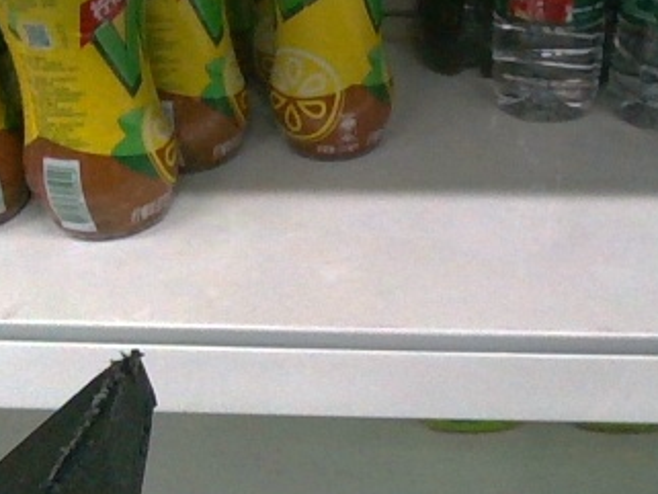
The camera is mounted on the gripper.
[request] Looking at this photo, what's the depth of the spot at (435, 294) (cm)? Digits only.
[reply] 34.5
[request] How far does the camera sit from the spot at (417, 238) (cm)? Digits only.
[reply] 38.0
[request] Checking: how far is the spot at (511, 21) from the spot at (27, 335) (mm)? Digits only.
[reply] 295
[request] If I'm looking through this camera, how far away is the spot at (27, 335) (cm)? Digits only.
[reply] 34.5
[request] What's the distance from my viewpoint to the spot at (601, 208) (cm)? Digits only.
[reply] 39.3
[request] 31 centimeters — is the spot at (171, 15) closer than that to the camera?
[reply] No
